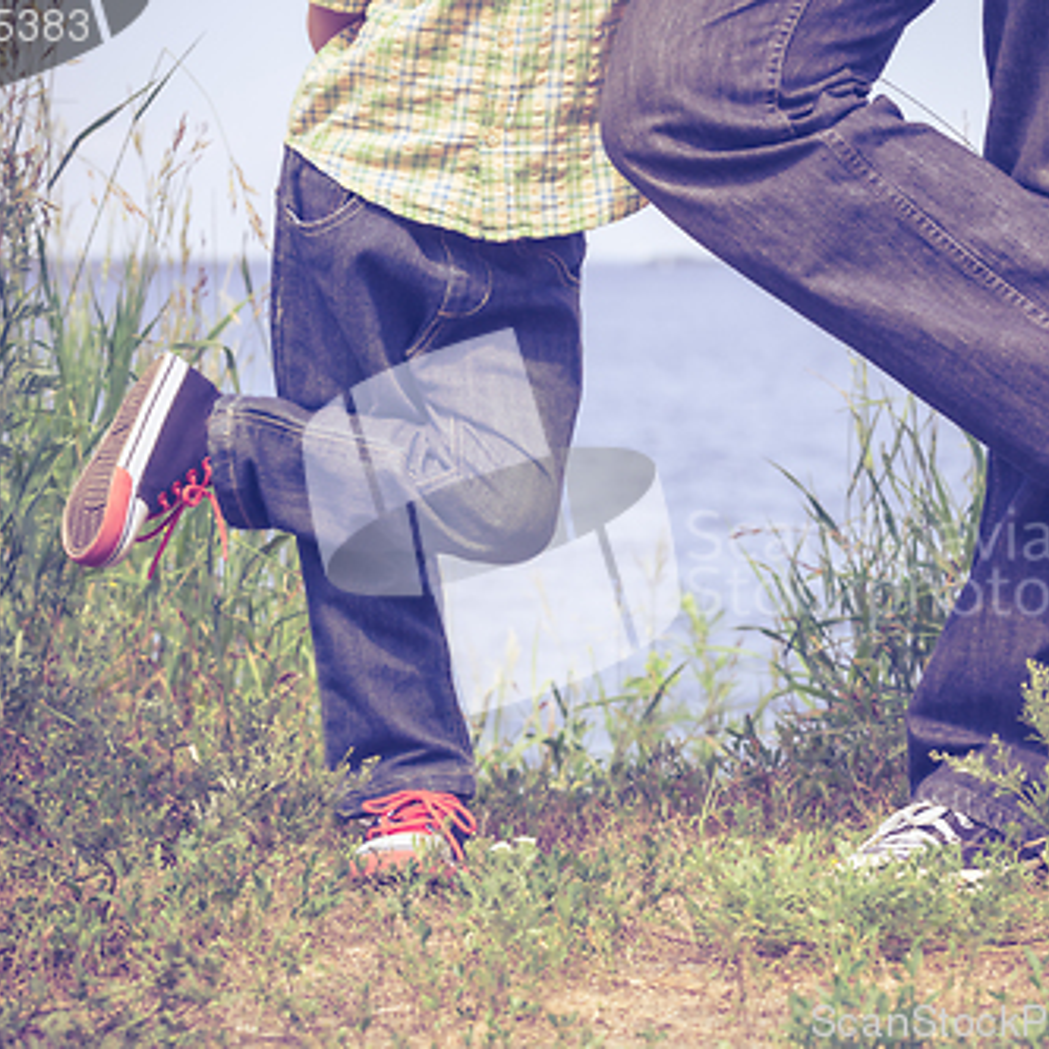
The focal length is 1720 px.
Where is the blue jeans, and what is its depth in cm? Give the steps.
Position in the image: (404, 455)
Edges: (379, 795), (404, 222)
Size in pixels = sqrt((404 - 379)^2 + (795 - 222)^2) = 574 px
Physical size: about 49.3 cm
Depth = focal length * physical size / size in pixels = 1720 * 49.3 / 574 = 147.7 cm
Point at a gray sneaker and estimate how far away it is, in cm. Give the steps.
Position in the image: (924, 839)
Edges: (852, 855), (1000, 836)
Size in pixels = sqrt((1000 - 852)^2 + (855 - 836)^2) = 149 px
Physical size: about 11.9 cm
Depth = focal length * physical size / size in pixels = 1720 * 11.9 / 149 = 137.4 cm
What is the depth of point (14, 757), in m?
1.43
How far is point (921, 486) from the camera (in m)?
1.77
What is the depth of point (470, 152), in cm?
145.6
